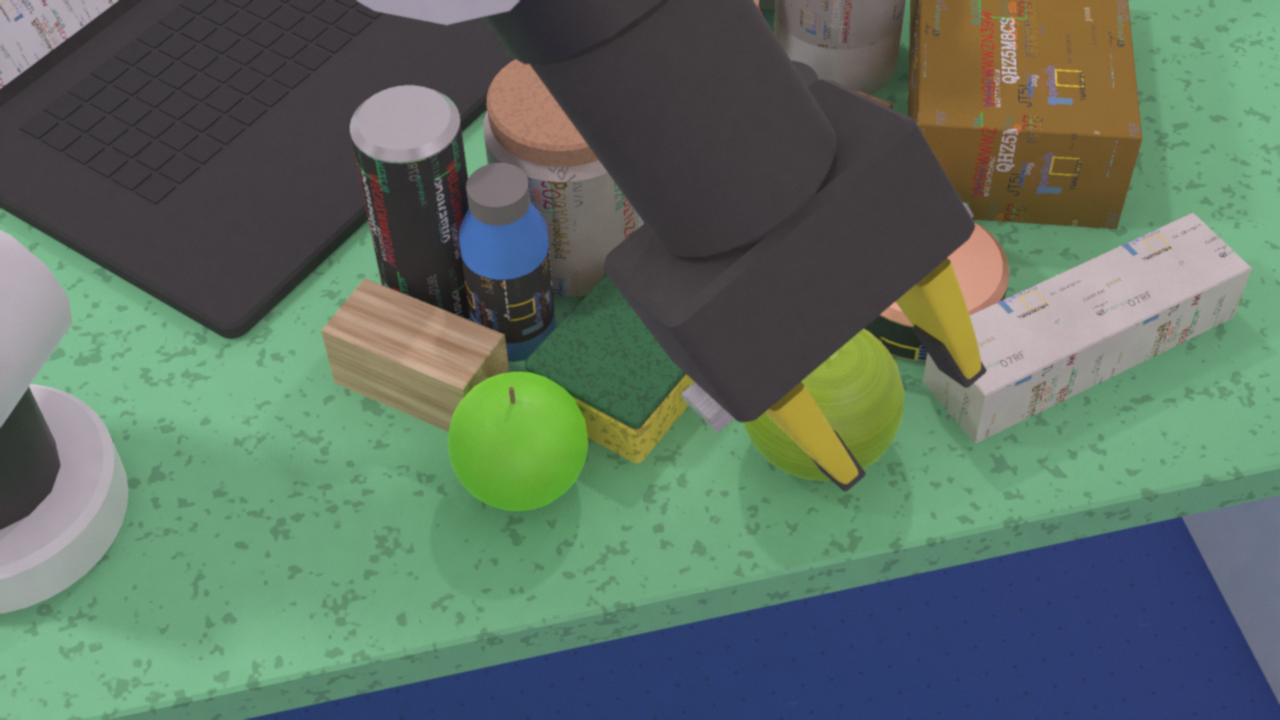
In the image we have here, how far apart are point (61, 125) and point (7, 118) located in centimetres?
3.5

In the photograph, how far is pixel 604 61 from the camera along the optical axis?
1.491 ft

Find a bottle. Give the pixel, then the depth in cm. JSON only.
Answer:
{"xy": [507, 259], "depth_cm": 84.3}

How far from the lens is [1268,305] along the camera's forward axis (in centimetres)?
91.7

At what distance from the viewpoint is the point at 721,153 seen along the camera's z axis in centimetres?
47.2

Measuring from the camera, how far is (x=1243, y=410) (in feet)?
2.866

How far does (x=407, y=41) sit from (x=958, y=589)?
3.396 ft

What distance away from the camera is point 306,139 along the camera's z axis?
99.5 centimetres

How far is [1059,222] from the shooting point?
37.56 inches

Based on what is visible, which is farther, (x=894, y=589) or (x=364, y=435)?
(x=894, y=589)

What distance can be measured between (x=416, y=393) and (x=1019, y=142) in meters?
0.343

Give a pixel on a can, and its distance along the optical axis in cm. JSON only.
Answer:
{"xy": [414, 192], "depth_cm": 83.0}

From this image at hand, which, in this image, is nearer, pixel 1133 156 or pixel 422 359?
pixel 422 359

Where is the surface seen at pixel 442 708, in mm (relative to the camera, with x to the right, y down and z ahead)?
(-203, 359, 1773)

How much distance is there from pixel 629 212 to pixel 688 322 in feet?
1.346

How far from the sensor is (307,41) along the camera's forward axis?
105.0cm

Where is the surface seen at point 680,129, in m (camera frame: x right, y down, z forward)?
(0.011, -0.063, 0.467)

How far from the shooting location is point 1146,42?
1.052 metres

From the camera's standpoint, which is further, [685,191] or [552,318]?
[552,318]
